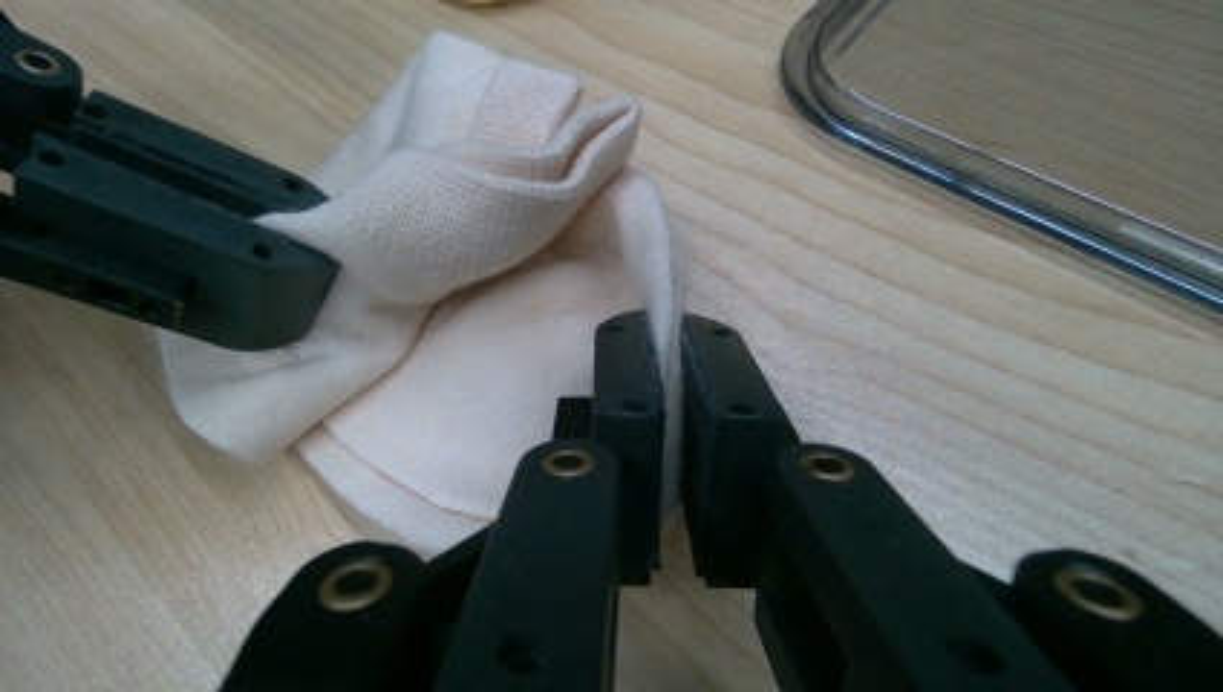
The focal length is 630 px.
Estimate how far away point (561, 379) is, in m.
0.10
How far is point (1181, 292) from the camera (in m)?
0.12
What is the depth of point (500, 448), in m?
0.10
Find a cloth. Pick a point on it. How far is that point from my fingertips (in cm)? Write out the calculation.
Where the fingertips would meet: pixel (660, 382), depth ≈ 11.2 cm
Cloth: pixel (491, 223), depth ≈ 8.8 cm
Forward = object depth - fingertip depth = 8.8 - 11.2 = -2.4 cm
Right of the fingertips ≈ -2.6 cm
Down from the fingertips ≈ -2.4 cm
Straight-line distance = √(forward² + right² + down²) = √((-2.4)² + (-2.6)² + (-2.4)²) = 4.3 cm
